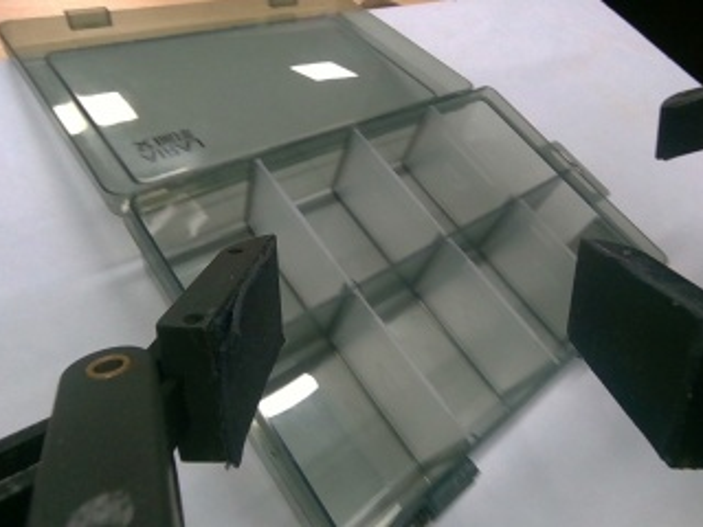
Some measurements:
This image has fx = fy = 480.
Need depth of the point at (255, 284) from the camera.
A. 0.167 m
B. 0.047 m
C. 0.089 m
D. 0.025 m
C
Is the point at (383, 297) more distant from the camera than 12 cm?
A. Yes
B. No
A
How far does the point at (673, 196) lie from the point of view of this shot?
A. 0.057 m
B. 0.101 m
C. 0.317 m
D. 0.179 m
C
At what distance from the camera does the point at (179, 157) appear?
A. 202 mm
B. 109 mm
A
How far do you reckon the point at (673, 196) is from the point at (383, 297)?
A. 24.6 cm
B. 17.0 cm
A
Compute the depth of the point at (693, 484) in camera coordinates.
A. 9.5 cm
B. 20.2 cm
B
